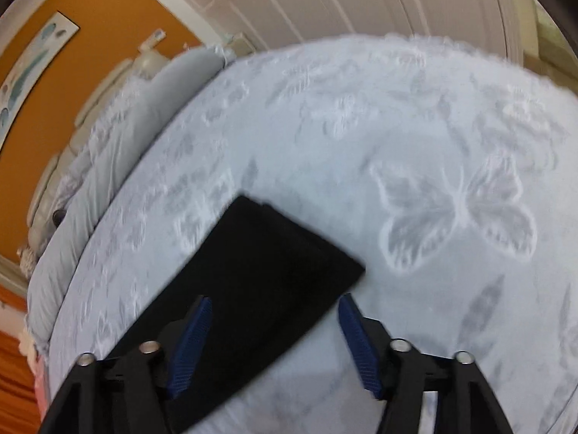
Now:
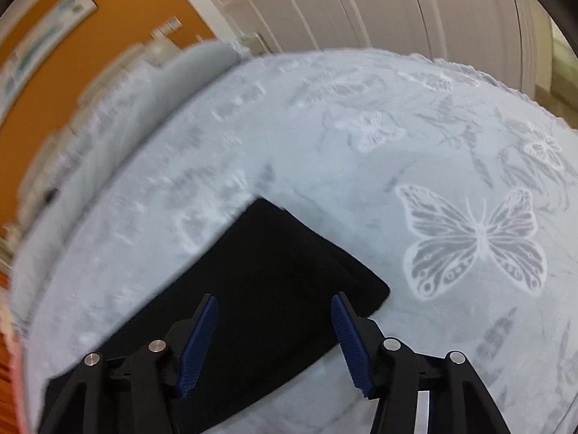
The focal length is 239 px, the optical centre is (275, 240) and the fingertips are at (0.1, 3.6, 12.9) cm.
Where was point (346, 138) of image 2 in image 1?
[321, 126]
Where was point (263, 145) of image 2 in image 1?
[247, 143]
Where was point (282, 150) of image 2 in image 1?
[264, 145]
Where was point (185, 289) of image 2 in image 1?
[183, 285]
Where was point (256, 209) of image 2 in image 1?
[238, 207]
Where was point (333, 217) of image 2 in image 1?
[311, 203]
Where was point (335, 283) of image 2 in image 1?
[313, 264]
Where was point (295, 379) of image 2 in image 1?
[282, 361]
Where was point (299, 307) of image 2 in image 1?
[281, 290]
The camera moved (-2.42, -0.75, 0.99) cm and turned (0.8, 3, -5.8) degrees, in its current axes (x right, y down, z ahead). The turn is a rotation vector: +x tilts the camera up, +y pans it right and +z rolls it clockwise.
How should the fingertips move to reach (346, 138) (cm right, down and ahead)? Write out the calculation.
Match in image 1: (321, 126)
Lens distortion: large, but it has little effect on this depth
Corrected for the turn = (321, 126) rotated by (-0.8, -3, 5.8) degrees = (319, 136)
Parallax in x = 319 - 346 = -27 px
Pixels from centre = 319 - 275 = 44 px
Depth = (focal length * move right - pixels from centre * move ahead) / parallax = (239 * (-2.42) - 44 * 0.99) / (-27) = (-578.38 - 43.56) / (-27) = -621.94 / (-27) = 23.0 cm
Right of the camera: about 7.6 cm
Down from the camera: about -10.8 cm
From the fingertips = (right, down, depth) - fingertips = (7.6, -10.8, 23.0) - (0.1, 3.6, 12.9) = (7.5, -14.4, 10.1) cm
Between the fingers? no
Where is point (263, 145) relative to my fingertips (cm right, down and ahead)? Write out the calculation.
Match in image 1: (247, 143)
Lens distortion: small
Corrected for the turn = (247, 143) rotated by (-0.8, -3, 5.8) degrees = (244, 143)
Parallax in x = 244 - 263 = -19 px
Pixels from centre = 244 - 275 = -31 px
Depth = (focal length * move right - pixels from centre * move ahead) / parallax = (239 * (-2.42) - (-31) * 0.99) / (-19) = (-578.38 - (-30.69)) / (-19) = -547.69 / (-19) = 28.8 cm
Right of the camera: about -1.5 cm
Down from the camera: about -12.1 cm
From the fingertips = (right, down, depth) - fingertips = (-1.5, -12.1, 28.8) - (0.1, 3.6, 12.9) = (-1.6, -15.7, 15.9) cm
Between the fingers? no
